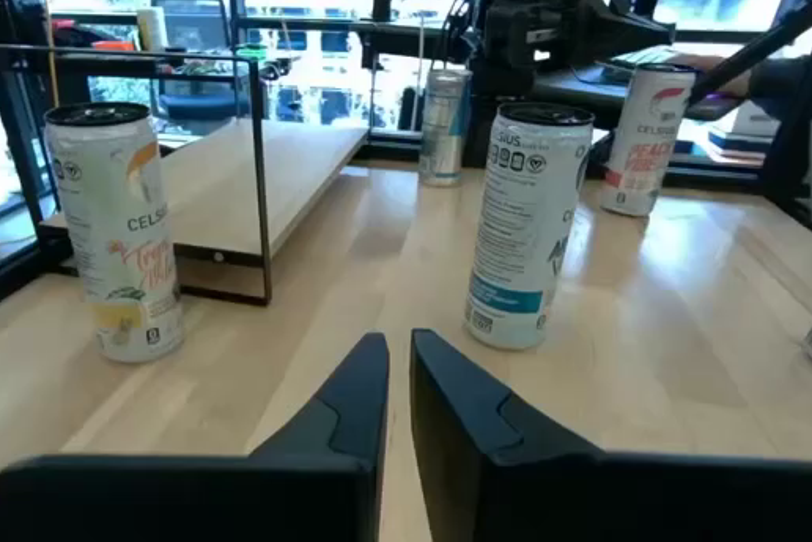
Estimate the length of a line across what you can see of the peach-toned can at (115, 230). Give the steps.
Real span ≈ 5.3 cm
Edge pixels: (72, 241), (167, 219)
Span in the image = sqrt((167 - 72)^2 + (241 - 219)^2) = 98 px
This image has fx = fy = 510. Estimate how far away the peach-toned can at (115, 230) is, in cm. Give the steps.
Distance from the camera = focal length * real span / span in the image = 510 * 5.3 / 98 = 27.6 cm
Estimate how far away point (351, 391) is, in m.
0.076
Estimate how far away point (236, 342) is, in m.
0.349
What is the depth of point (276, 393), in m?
0.307
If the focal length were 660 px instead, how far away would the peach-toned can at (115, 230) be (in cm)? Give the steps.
Distance from the camera = focal length * real span / span in the image = 660 * 5.3 / 98 = 35.7 cm
